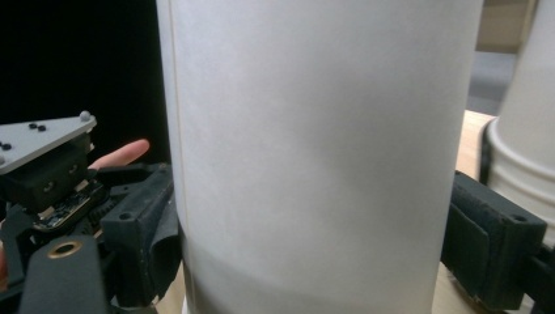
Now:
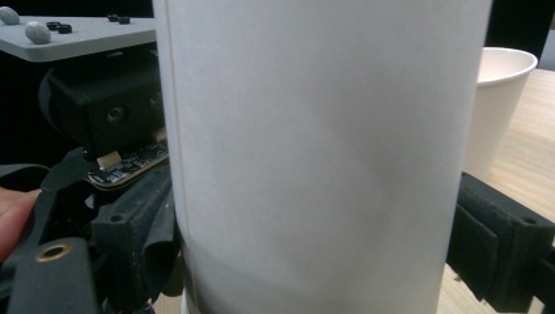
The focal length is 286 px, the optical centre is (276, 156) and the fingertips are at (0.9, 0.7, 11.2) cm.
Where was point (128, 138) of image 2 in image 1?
[58, 196]
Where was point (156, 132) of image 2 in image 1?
[76, 186]
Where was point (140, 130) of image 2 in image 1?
[65, 189]
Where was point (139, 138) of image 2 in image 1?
[64, 194]
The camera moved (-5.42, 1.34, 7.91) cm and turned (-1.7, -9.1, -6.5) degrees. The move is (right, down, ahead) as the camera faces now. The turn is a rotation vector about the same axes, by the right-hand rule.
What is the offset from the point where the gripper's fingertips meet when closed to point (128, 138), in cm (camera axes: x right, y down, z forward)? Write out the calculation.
In image 1: (58, 196)
Lens distortion: small
Corrected for the turn = (58, 196) rotated by (1.7, 9.1, 6.5) degrees = (121, 164)
Shift in y = 164 - 138 = 26 px
Pixels from centre = 164 - 156 = 8 px
Depth = (focal length × move down - pixels from centre × move ahead) / shift = (286 × 1.34 - 8 × 7.91) / 26 = (383.24 - 63.28) / 26 = 319.96 / 26 = 12.3 cm
Right of the camera = (x - centre x) × depth / focal length = (128 - 276) × 12.3 / 286 = -6.4 cm
Down from the camera = (y - centre y) × depth / focal length = (138 - 156) × 12.3 / 286 = -0.8 cm
Offset = (right, down, depth) - fingertips = (-6.4, -0.8, 12.3) - (0.9, 0.7, 11.2) = (-7.3, -1.5, 1.1) cm
Between the fingers? no
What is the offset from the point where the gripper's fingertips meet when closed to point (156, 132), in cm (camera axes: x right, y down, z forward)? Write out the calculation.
In image 1: (76, 186)
Lens distortion: small, but there's too little parallax to triangulate reliably
Depth ≈ 14.0 cm
Right of the camera = (x - centre x) × depth / focal length = (156 - 276) × 14.0 / 286 = -5.9 cm
Down from the camera = (y - centre y) × depth / focal length = (132 - 156) × 14.0 / 286 = -1.2 cm
Offset = (right, down, depth) - fingertips = (-5.9, -1.2, 14.0) - (0.9, 0.7, 11.2) = (-6.8, -1.9, 2.8) cm
Between the fingers? no
